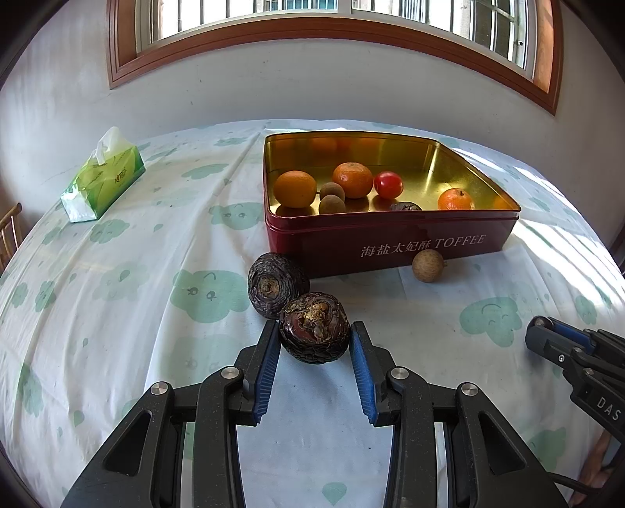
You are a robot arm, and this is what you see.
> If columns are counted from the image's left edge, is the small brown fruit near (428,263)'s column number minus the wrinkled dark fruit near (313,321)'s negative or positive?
Positive
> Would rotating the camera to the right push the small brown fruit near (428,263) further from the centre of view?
No
